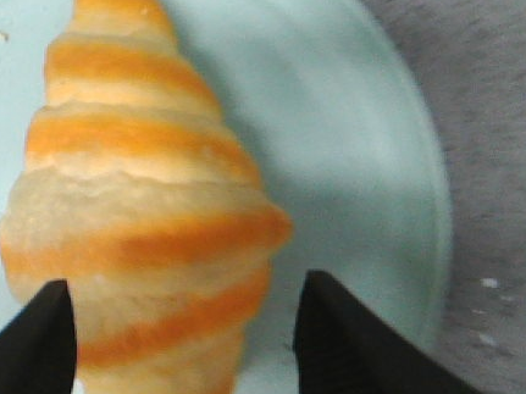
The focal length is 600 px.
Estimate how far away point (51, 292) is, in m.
0.106
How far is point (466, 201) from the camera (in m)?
0.226
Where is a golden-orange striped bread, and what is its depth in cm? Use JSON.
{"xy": [139, 204], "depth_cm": 16.0}
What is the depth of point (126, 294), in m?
0.159
